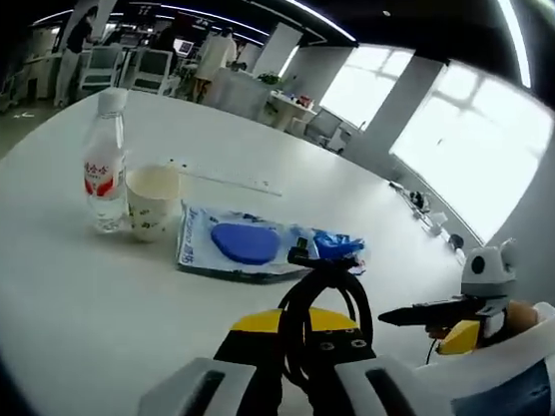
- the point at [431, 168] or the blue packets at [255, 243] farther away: The point at [431, 168].
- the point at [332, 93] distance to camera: 12.3 ft.
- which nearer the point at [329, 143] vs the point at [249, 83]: The point at [249, 83].
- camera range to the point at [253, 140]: 2.4 ft.
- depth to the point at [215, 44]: 6.0 ft.
